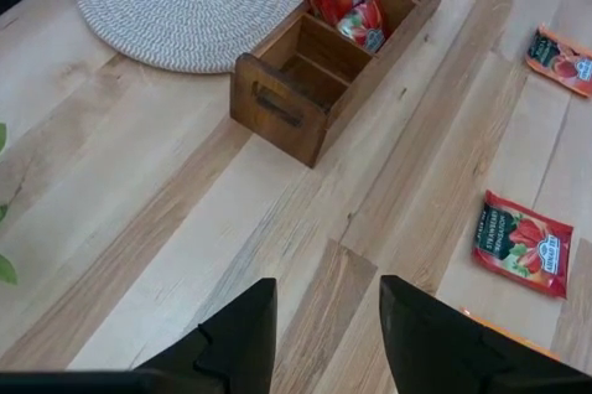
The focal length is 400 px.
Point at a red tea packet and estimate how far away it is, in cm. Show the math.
Location: (522, 240)
Endpoints: (478, 225), (566, 263)
Size in the image = √((566 − 478)² + (263 − 225)²) = 96 px
Real size ≈ 7.2 cm
Depth = focal length × real size ÷ size in the image = 400 × 7.2 ÷ 96 = 30.0 cm
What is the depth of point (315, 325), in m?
0.261
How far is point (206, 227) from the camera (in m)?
0.276
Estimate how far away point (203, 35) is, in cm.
33.2
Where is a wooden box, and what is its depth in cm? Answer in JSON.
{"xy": [290, 118], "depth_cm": 27.5}
